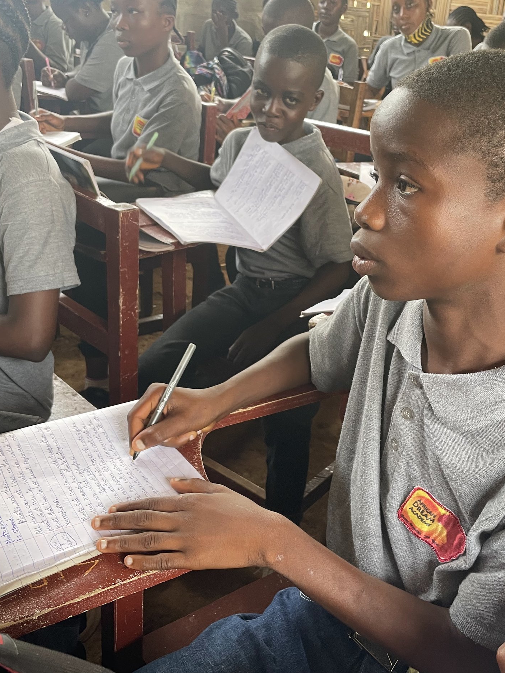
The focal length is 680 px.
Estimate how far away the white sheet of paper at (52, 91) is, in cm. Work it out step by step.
Edges: (35, 88), (66, 93)
True span ≈ 16.9 cm
Span in pixels = √((66 − 35)² + (93 − 88)²) = 31 px
Depth = focal length × true span / span in pixels = 680 × 16.9 / 31 = 370.7 cm
